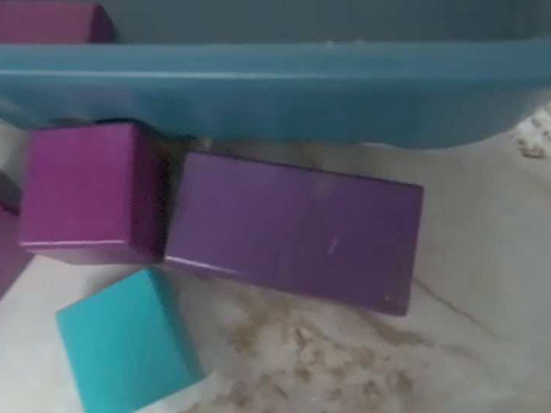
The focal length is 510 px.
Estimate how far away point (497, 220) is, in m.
0.132
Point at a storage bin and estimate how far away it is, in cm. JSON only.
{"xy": [205, 66], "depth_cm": 9.2}
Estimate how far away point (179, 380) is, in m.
0.126
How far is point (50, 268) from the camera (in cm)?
15.4
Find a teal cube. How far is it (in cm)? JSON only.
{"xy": [129, 344], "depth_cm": 13.0}
